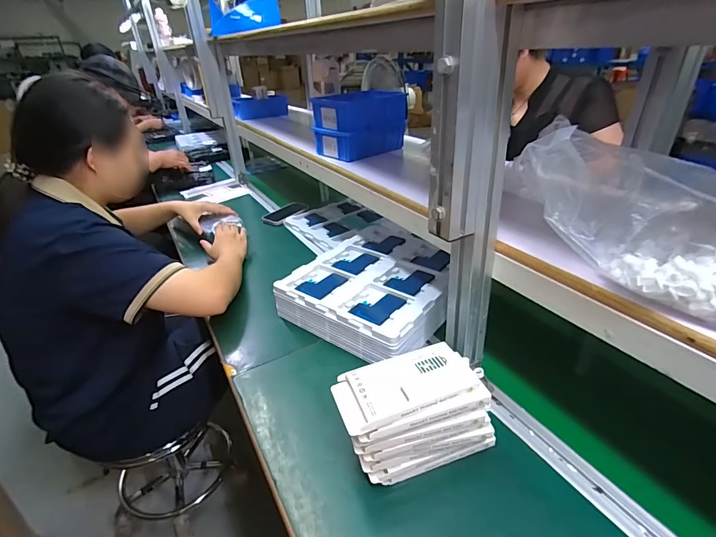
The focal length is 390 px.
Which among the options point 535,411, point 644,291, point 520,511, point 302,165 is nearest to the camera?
point 644,291

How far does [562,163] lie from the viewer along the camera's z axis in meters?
0.368

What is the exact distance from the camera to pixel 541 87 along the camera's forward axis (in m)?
1.108

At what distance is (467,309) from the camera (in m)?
0.523

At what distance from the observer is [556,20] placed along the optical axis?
1.271 ft

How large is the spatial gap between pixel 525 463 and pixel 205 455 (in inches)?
45.77

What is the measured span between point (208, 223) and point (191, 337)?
323 mm

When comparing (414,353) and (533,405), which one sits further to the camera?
(533,405)

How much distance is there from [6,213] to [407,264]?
724mm

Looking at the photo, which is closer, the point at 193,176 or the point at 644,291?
the point at 644,291

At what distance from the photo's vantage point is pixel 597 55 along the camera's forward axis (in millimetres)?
1019

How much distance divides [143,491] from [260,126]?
120.4 centimetres

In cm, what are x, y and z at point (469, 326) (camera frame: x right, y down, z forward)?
(15.4, 8.0, 53.4)

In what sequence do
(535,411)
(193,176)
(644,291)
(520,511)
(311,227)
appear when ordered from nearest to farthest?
(644,291) → (520,511) → (535,411) → (311,227) → (193,176)

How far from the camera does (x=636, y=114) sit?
581 millimetres

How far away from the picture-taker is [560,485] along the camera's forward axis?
1.468ft

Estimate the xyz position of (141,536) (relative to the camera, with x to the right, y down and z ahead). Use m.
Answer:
(-0.604, 0.746, 1.078)

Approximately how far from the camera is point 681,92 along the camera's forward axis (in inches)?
22.08

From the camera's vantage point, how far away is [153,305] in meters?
0.675

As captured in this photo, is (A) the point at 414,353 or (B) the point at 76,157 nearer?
(A) the point at 414,353

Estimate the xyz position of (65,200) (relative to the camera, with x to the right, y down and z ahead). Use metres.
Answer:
(-0.539, -0.125, 0.712)

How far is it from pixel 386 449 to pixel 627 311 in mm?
284

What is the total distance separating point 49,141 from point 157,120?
1.899 metres
